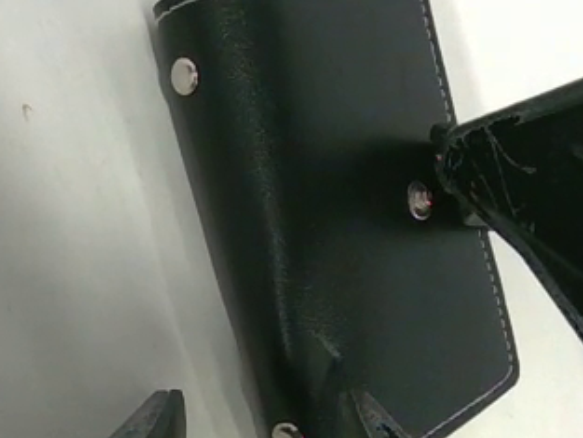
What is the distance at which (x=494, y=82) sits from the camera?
25.5 cm

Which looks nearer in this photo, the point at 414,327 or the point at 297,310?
the point at 297,310

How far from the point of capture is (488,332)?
0.651 feet

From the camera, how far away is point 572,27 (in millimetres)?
298

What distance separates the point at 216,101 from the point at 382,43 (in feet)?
0.159

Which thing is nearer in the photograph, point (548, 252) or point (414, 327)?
point (548, 252)

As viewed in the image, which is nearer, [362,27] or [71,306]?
[71,306]

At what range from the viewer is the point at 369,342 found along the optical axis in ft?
0.554

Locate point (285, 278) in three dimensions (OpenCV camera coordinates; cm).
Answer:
(-0.1, 1.2, 15.7)

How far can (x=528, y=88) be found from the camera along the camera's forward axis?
0.267 metres

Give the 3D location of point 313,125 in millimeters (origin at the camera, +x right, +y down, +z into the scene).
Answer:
(4, -18, 167)

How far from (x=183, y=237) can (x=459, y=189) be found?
0.060 m

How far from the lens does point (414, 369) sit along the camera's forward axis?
0.178 m

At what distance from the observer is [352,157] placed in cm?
17.3

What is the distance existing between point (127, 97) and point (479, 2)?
5.46 inches

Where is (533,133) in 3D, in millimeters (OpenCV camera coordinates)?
(43, -15, 148)

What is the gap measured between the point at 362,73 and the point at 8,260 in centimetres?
8.6

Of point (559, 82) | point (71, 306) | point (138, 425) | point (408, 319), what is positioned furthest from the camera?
point (559, 82)

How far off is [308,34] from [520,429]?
5.12 inches

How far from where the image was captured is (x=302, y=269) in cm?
15.9

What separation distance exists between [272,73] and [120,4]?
0.033 m

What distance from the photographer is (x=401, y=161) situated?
18.4 centimetres

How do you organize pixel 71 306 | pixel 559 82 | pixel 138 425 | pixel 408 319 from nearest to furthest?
pixel 138 425 < pixel 71 306 < pixel 408 319 < pixel 559 82
